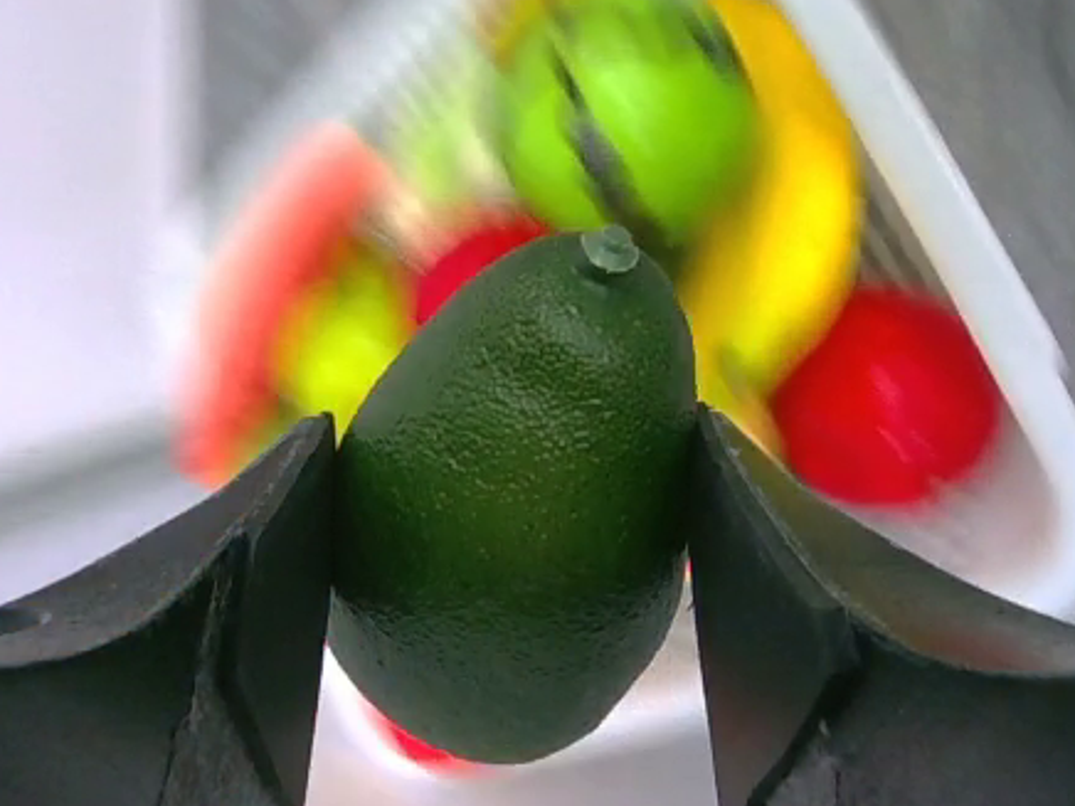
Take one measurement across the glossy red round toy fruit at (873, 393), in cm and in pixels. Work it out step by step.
Actual span ≈ 6.0 cm
Endpoints: (815, 348), (971, 469)
Apparent span = sqrt((971 - 815)^2 + (469 - 348)^2) = 197 px
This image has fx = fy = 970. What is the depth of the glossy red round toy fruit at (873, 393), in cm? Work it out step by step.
Depth = focal length * actual span / apparent span = 970 * 6.0 / 197 = 29.5 cm
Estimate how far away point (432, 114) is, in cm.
33.7
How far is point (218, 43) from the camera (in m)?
0.566
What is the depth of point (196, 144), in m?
0.599
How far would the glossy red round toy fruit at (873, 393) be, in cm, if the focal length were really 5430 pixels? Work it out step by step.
Depth = focal length * actual span / apparent span = 5430 * 6.0 / 197 = 165.4 cm
